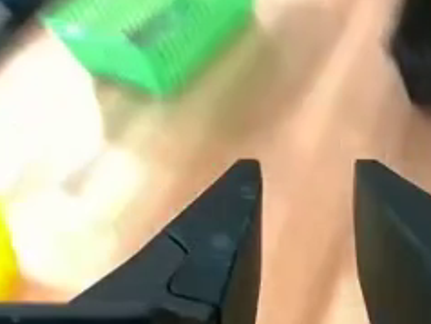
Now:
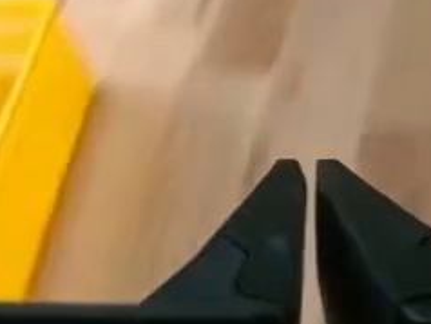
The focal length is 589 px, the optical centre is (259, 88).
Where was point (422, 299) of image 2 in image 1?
on the gripper
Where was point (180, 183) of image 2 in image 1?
out of view
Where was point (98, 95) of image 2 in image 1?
[15, 285]
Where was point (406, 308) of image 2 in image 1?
on the gripper
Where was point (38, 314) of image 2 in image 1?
on the gripper
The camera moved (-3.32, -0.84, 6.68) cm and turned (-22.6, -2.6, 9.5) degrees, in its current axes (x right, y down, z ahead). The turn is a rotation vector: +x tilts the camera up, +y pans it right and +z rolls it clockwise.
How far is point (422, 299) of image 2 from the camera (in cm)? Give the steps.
Match in image 1: it moves with the camera, so can't triangulate
Estimated depth ≈ 5.9 cm
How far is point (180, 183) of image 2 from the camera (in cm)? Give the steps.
Match in image 1: out of view, so can't triangulate
Estimated depth ≈ 25.4 cm
